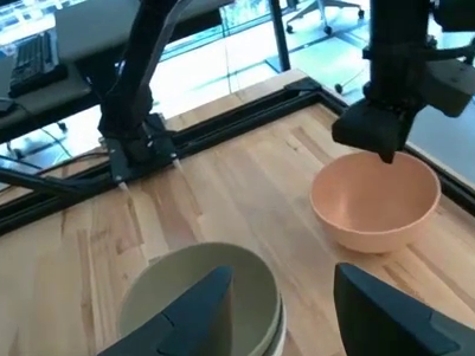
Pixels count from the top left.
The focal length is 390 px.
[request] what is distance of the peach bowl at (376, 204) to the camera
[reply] Around 52.2cm
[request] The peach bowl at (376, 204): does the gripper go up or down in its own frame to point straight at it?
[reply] Down
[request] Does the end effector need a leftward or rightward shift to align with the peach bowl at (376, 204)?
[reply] Right
